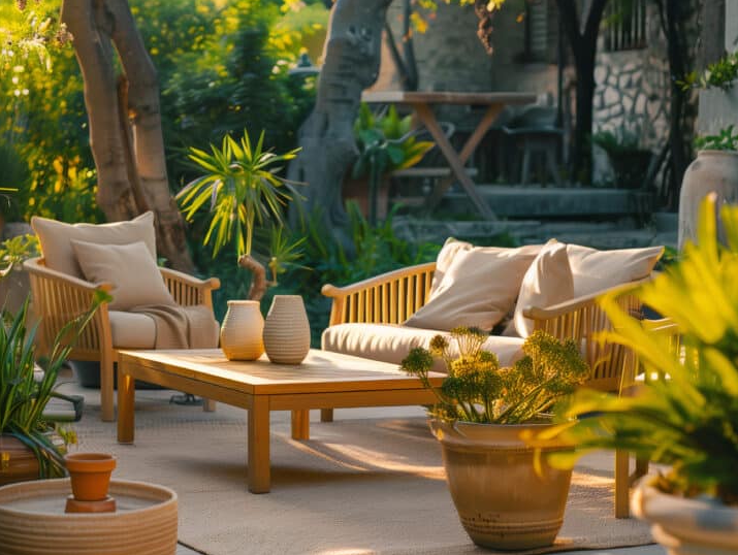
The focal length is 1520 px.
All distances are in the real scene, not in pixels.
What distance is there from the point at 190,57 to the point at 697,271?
9229 millimetres

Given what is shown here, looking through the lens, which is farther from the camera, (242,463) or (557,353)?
(242,463)

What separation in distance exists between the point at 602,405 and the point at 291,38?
456 inches

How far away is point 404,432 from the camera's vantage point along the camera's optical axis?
6.80 meters

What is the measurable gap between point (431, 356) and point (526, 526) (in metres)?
0.68

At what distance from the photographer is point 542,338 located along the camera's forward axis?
4345mm

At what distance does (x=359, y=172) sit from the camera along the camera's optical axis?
454 inches

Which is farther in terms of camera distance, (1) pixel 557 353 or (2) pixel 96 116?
(2) pixel 96 116

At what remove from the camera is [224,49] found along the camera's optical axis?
38.0 ft

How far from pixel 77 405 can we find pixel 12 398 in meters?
2.08

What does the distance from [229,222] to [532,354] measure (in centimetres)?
372

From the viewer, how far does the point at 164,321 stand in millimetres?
7172

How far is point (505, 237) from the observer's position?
1154cm

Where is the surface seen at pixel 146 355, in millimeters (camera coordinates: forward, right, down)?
(6228, -921, 322)

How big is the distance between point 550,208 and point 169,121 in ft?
12.1

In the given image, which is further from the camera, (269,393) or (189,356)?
(189,356)

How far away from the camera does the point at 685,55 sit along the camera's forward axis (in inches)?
547

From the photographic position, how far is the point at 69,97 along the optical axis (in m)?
10.9

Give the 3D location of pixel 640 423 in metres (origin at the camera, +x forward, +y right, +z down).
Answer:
(2.81, 0.50, 0.27)

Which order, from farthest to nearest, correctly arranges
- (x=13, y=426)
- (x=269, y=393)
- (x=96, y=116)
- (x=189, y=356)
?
(x=96, y=116) → (x=189, y=356) → (x=269, y=393) → (x=13, y=426)

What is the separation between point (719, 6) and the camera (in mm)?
12595

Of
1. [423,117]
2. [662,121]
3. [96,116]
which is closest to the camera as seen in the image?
[96,116]

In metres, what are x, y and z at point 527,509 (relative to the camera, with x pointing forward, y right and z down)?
(4.25, 0.45, 0.65)
